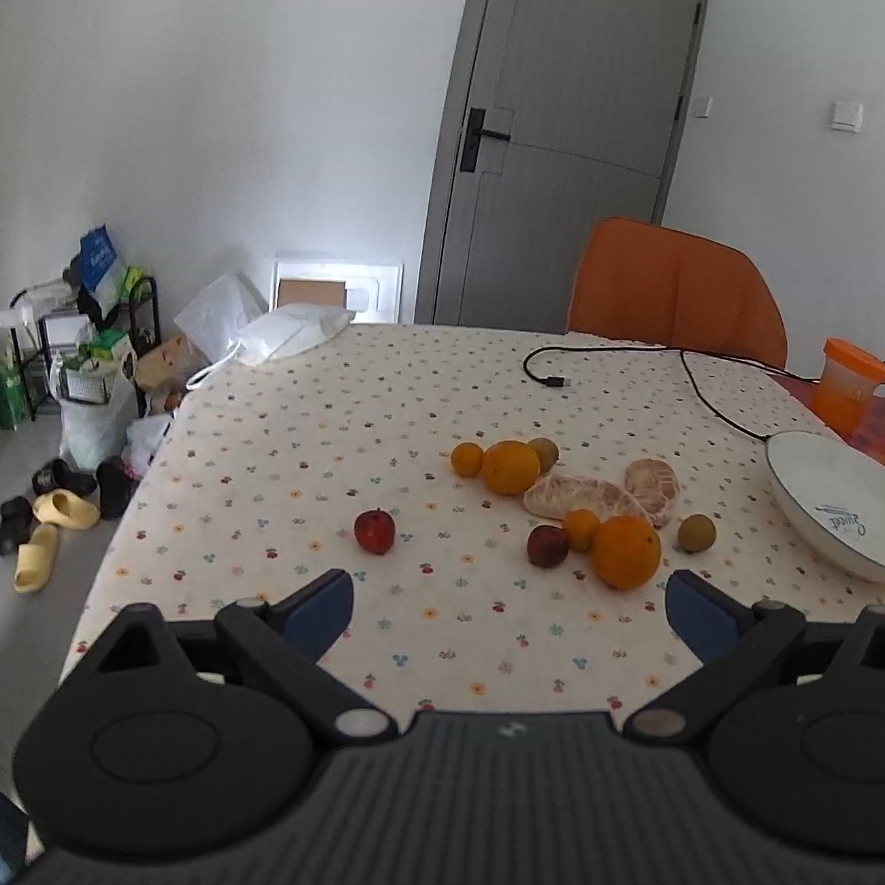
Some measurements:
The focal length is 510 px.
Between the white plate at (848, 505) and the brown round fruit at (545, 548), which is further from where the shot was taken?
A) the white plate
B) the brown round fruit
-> A
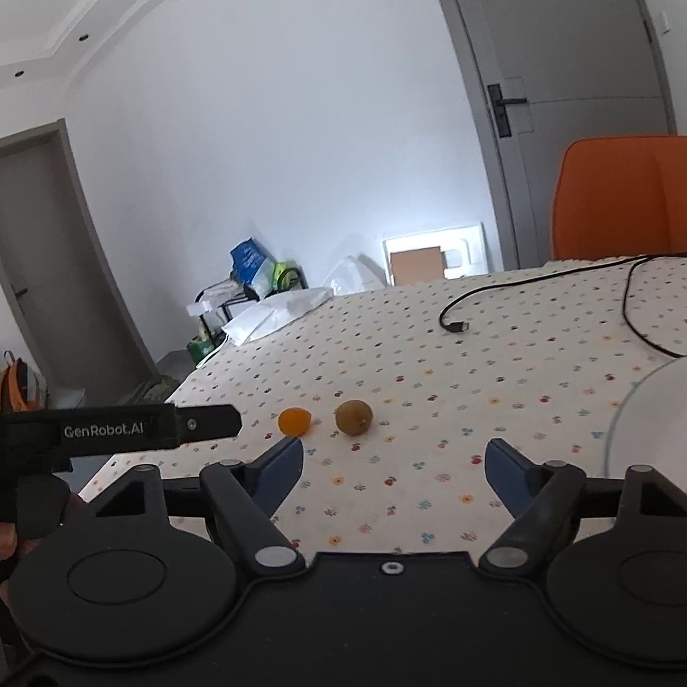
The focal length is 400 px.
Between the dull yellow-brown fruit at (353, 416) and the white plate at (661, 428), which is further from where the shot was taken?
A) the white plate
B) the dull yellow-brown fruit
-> B
